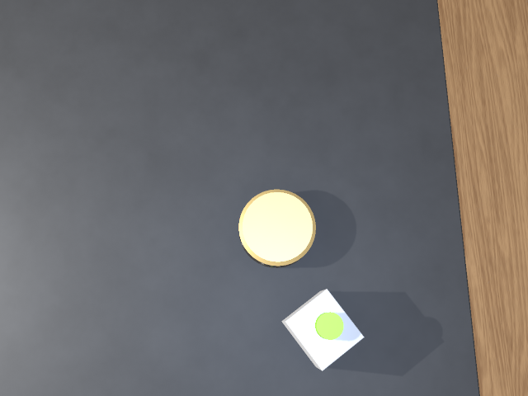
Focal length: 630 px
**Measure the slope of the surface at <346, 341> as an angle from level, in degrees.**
0 degrees

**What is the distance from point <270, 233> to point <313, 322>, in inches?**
4.2 in

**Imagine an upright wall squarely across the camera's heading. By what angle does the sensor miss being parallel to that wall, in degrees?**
79 degrees

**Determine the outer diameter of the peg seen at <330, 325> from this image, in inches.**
1.1 in

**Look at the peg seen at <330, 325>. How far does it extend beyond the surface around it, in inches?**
0.5 in

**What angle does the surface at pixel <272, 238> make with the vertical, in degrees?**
90 degrees

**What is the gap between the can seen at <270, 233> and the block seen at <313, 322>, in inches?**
1.7 in

